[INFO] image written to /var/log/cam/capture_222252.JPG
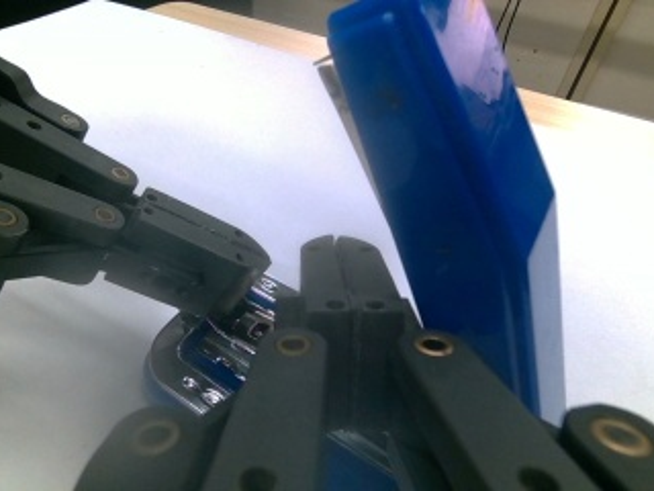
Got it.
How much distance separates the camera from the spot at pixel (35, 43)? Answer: About 0.336 meters.
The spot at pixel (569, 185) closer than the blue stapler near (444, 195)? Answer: No.
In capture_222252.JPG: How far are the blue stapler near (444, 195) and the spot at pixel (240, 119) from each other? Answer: About 0.225 meters.
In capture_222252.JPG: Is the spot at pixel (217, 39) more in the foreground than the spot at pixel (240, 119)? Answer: No.
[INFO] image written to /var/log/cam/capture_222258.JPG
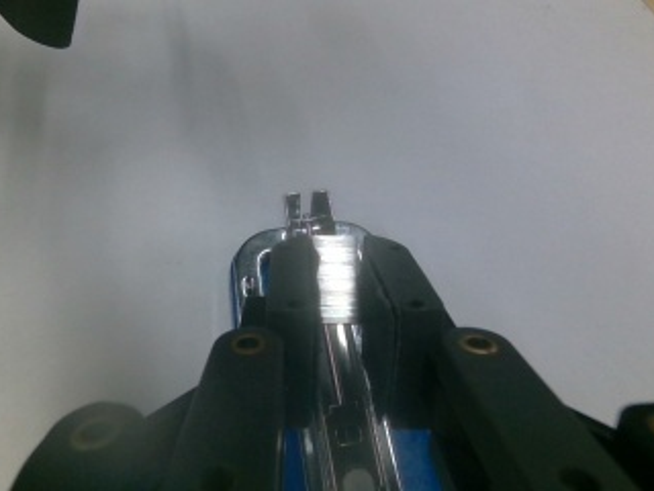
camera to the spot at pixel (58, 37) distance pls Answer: About 0.107 meters.
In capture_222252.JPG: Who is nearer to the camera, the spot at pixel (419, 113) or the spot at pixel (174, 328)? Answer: The spot at pixel (419, 113).
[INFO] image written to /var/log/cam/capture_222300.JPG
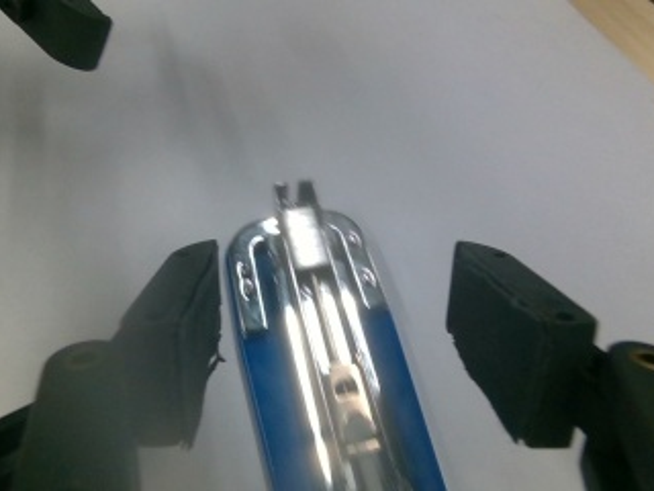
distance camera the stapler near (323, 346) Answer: About 0.138 meters.
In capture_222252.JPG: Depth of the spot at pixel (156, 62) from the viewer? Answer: About 0.322 meters.
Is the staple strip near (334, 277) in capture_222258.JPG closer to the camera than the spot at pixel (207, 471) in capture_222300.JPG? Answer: Yes.
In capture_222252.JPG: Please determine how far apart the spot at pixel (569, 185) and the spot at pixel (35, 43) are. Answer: About 0.393 meters.
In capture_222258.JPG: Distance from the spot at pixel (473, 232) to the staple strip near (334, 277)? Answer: About 0.112 meters.
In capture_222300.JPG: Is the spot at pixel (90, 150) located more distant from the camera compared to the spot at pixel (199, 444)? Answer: Yes.
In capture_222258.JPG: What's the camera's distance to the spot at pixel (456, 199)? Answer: About 0.198 meters.
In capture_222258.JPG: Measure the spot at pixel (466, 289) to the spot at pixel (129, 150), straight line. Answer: About 0.162 meters.
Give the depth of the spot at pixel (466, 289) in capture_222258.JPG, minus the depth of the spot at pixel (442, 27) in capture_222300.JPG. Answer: -0.126 meters.
